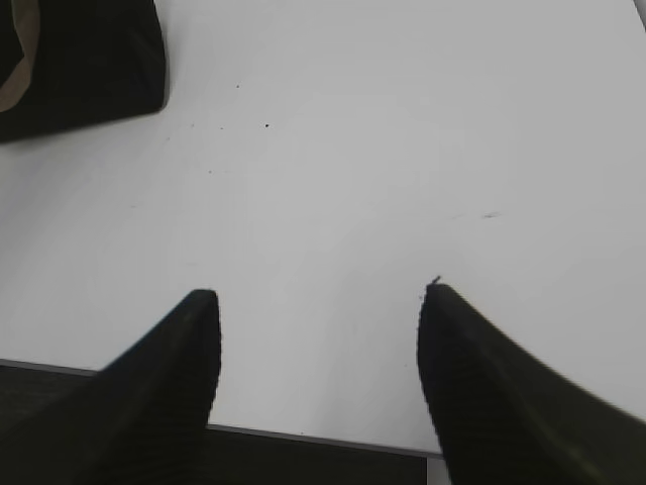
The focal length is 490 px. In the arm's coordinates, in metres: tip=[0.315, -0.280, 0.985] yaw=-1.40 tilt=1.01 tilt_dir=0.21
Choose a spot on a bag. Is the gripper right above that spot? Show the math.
Bag: pixel (82, 71)
Spot straight below the gripper: (334, 468)
Offset right in the image ≈ -0.213 m
Offset up in the image ≈ 0.313 m
Image right, in the arm's axes = (cos(yaw), sin(yaw)) = (cos(-1.40), sin(-1.40)) = (0.170, -0.985)
Image up, in the arm's axes = (-sin(yaw), cos(yaw)) = (0.985, 0.170)
Move = offset right × image right + offset up × image up = -0.213 × (0.170, -0.985) + 0.313 × (0.985, 0.170) = (0.272, 0.263) m
New position = tip + move = (0.315, -0.280) + (0.272, 0.263) = (0.587, -0.017) m
Length of the move = √(0.272² + 0.263²) = 0.378 m
Lined up (within 0.02 m)? 0.378 ≥ 0.02, so no
